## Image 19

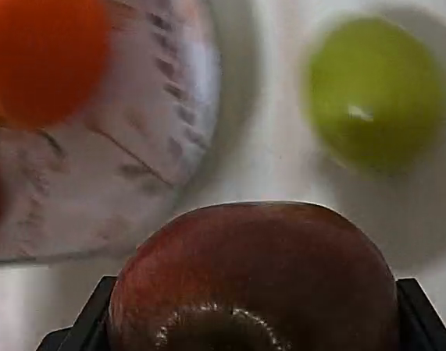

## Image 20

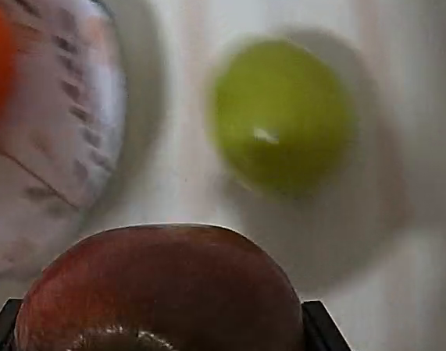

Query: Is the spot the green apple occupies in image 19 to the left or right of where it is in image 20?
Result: right
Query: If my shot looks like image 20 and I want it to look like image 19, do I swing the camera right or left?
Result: left
